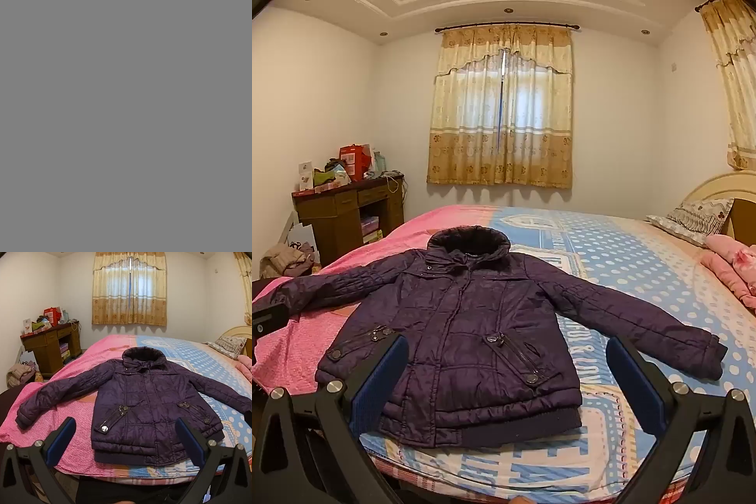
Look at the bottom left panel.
What is the depth value of point (193,320) in cm?
about 199.7 cm

Does the camera see the jacket at (145,407) at a greater distance than the bed at (81,436)? Yes or no?
yes

need distance point (193,320) to the bed at (81,436)
(in cm)
about 268.1 cm

Which one is more in the foreground, point (120,474) or point (155,339)?
point (120,474)

How far away from the viewer does point (124,458) sit in cm?
about 24.8 cm

Check whether point (58,469) lies at a greater depth than point (207,330). Yes or no?
no

